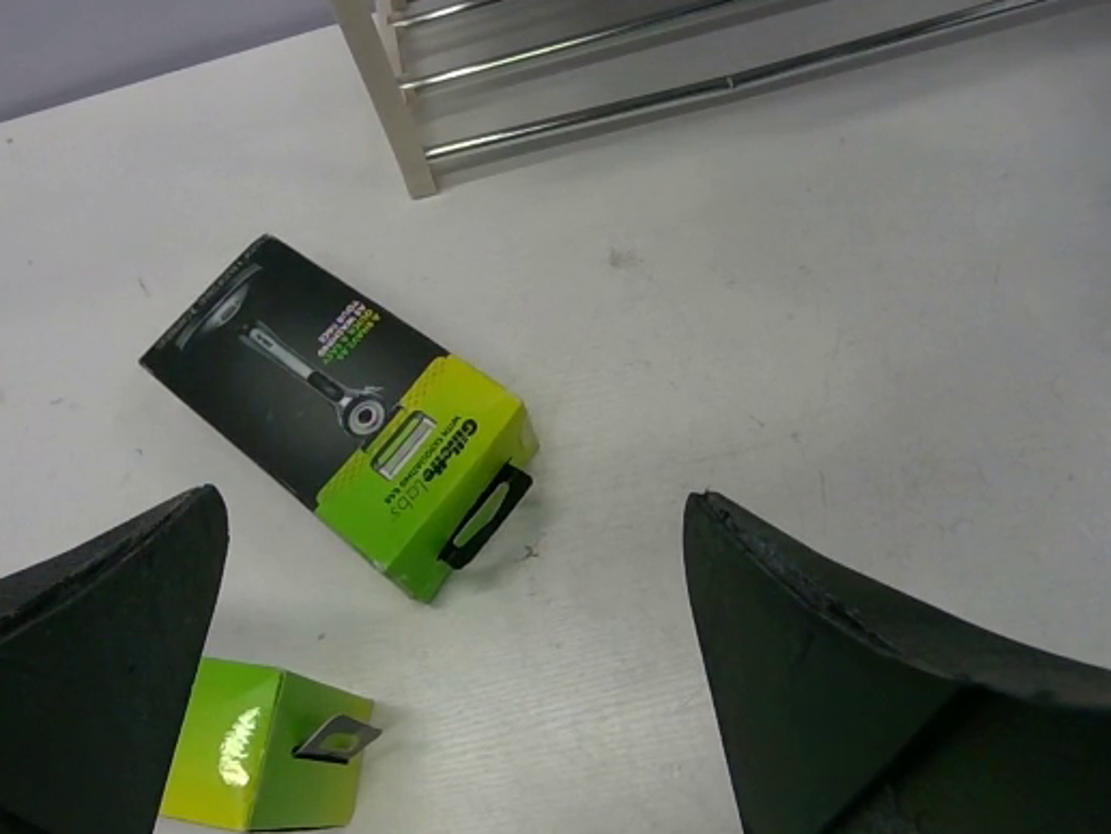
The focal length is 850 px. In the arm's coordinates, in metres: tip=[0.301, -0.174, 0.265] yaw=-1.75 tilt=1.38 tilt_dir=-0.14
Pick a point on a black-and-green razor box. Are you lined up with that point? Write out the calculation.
Black-and-green razor box: at (340, 411)
Spot straight below the gripper: (584, 713)
Error right in the picture ≈ -0.102 m
Error up in the picture ≈ 0.127 m
Picture right, in the arm's axes = (cos(yaw), sin(yaw)) = (cos(-1.75), sin(-1.75)) = (-0.178, -0.984)
Picture up, in the arm's axes = (-sin(yaw), cos(yaw)) = (0.984, -0.178)
Move = error right · picture right + error up · picture up = -0.102 · (-0.178, -0.984) + 0.127 · (0.984, -0.178) = (0.143, 0.078) m
Target = tip + move = (0.301, -0.174) + (0.143, 0.078) = (0.444, -0.096) m
Distance to move = √(0.143² + 0.078²) = 0.163 m
Lined up (within 0.02 m)? 0.163 ≥ 0.02, so no
